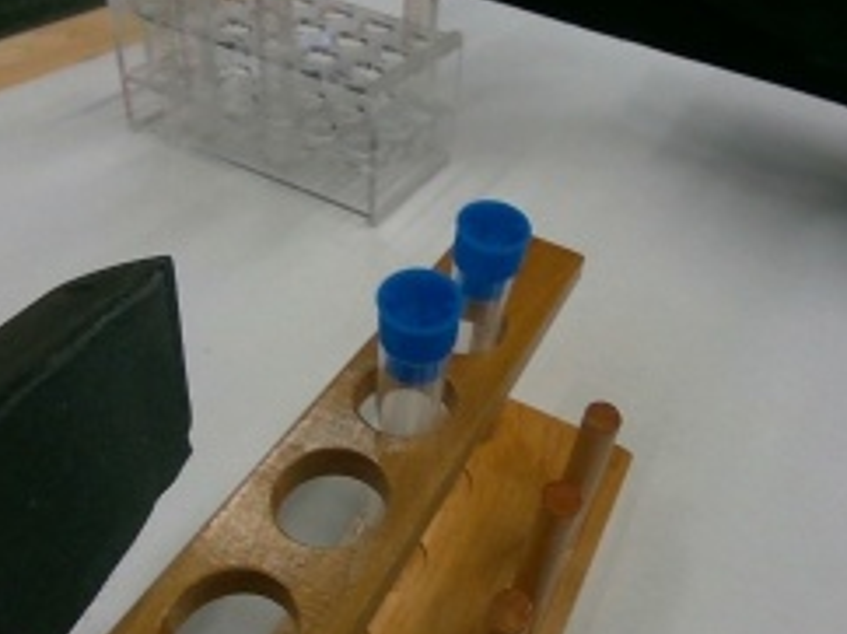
The true width of the blue cap @ (491, 243) is 0.015 metres.
At its longest, the blue cap @ (491, 243) measures roughly 0.021 metres.
By my estimate, the blue cap @ (491, 243) is 0.164 metres from the camera.
